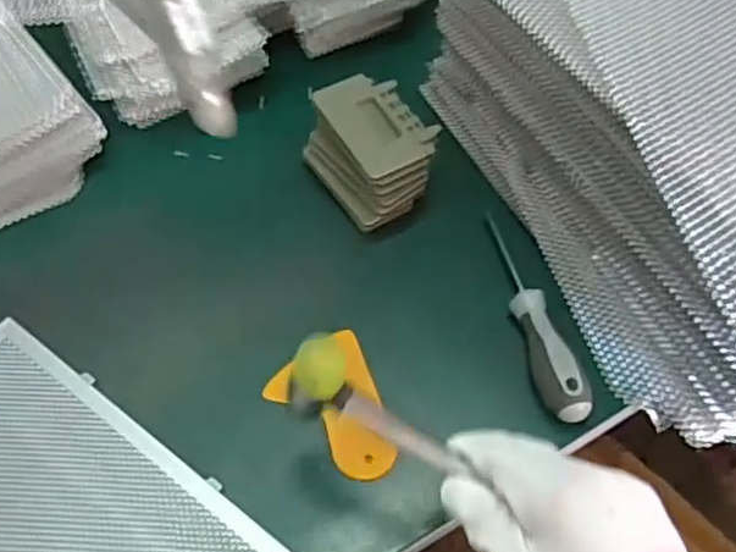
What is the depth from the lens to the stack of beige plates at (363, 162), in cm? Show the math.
Edges: (315, 90), (411, 210)
Real size parallel to the image plane ≈ 10.5 cm
Size in pixels = √((411 − 315)² + (210 − 90)²) = 154 px
Focal length ≈ 760 px
Depth = focal length × real size ÷ size in pixels = 760 × 10.5 ÷ 154 = 51.8 cm
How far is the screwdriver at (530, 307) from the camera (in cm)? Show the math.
Edges: (485, 218), (586, 420)
Real size parallel to the image plane ≈ 14.1 cm
Size in pixels = √((586 − 485)² + (420 − 218)²) = 226 px
Depth = focal length × real size ÷ size in pixels = 760 × 14.1 ÷ 226 = 47.4 cm
